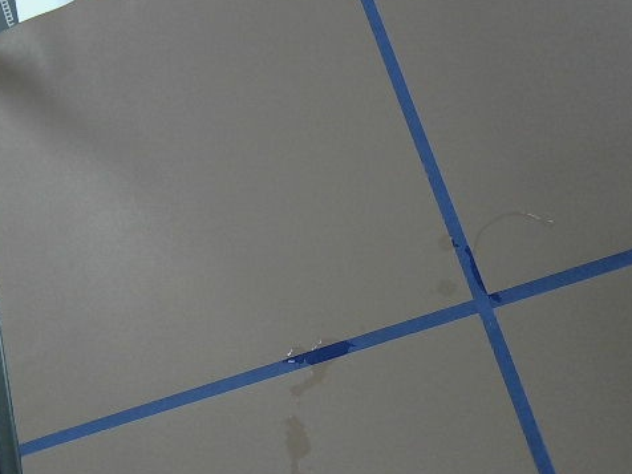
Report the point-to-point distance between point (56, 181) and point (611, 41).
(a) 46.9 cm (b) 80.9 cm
a
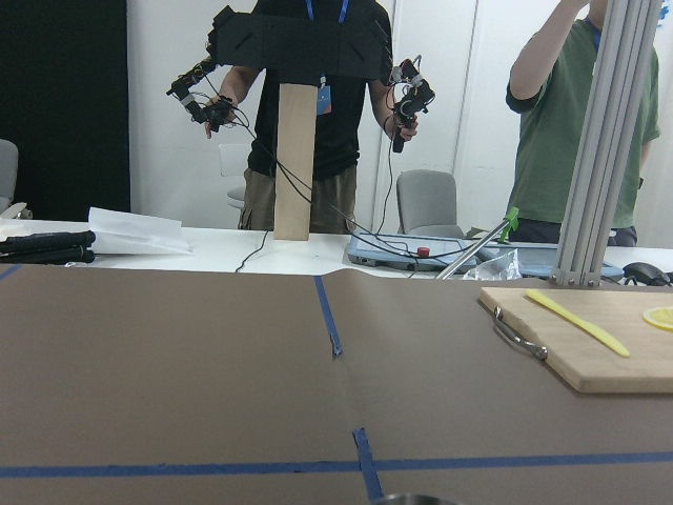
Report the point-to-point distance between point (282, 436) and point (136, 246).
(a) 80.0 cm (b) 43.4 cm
a
